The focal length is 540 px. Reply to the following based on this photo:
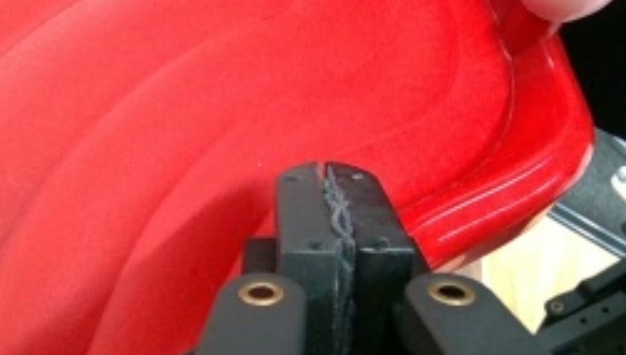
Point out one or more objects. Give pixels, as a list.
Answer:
- red wavy lid [53,150]

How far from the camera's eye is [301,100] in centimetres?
15.0

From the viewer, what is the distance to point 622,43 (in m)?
1.139

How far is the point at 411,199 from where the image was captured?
147 mm

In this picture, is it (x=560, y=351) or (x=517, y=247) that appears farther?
(x=517, y=247)

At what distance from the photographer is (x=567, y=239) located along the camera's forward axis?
21.66 inches

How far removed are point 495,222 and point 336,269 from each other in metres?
0.073

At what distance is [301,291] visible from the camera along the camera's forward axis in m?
0.073

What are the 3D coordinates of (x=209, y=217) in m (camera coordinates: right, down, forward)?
(-0.025, 0.009, 0.126)

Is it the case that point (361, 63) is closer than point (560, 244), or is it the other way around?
point (361, 63)

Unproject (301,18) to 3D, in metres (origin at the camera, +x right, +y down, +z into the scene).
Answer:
(-0.004, -0.046, 0.160)

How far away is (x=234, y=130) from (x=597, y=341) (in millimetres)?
201

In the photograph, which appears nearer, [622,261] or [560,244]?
[622,261]

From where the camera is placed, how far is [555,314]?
256 millimetres

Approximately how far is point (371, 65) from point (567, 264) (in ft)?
1.465

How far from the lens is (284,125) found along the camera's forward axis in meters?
0.145

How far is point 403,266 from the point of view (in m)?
0.081

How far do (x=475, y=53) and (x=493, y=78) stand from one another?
1.0 cm
